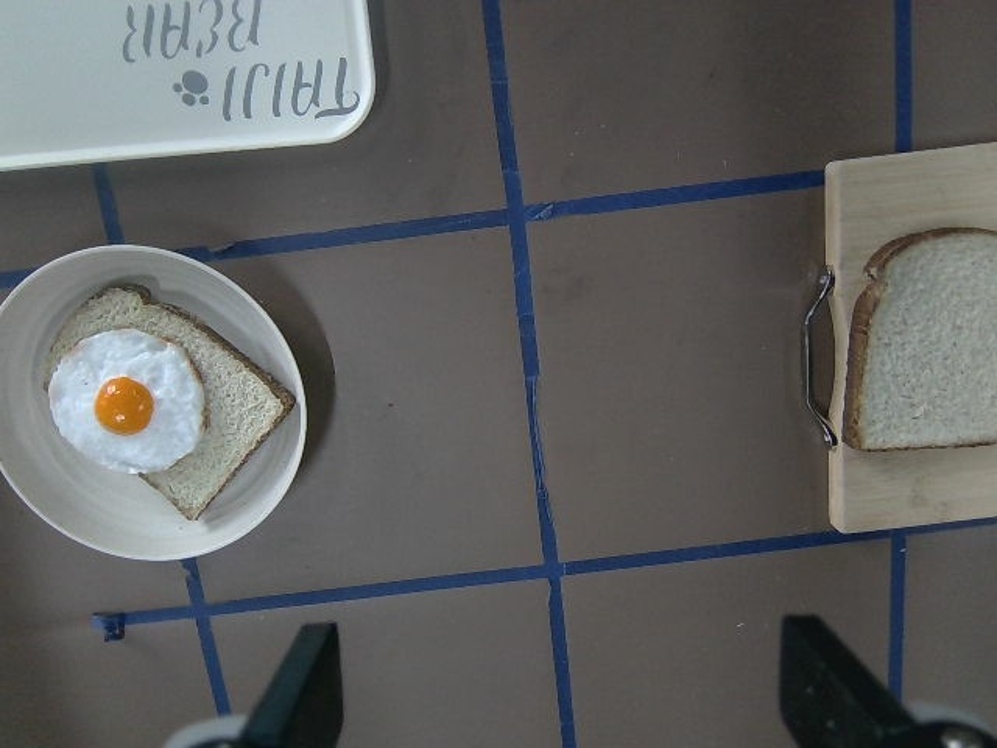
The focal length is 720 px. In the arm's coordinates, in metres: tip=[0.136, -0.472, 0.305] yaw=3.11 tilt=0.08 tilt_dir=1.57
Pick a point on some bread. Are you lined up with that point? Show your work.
Bread: at (923, 338)
Where the gripper would land: (520, 383)
Error right in the image ≈ 0.245 m
Error up in the image ≈ 0.027 m
Image right, in the arm's axes = (cos(yaw), sin(yaw)) = (cos(3.11), sin(3.11)) = (-1.000, 0.032)
Image up, in the arm's axes = (-sin(yaw), cos(yaw)) = (-0.032, -1.000)
Move = error right × image right + error up × image up = 0.245 × (-1.000, 0.032) + 0.027 × (-0.032, -1.000) = (-0.246, -0.019) m
Goal = tip + move = (0.136, -0.472) + (-0.246, -0.019) = (-0.110, -0.491) m
Distance to move = √((-0.246)² + (-0.019)²) = 0.247 m
Lined up (within 0.02 m)? 0.247 ≥ 0.02, so no
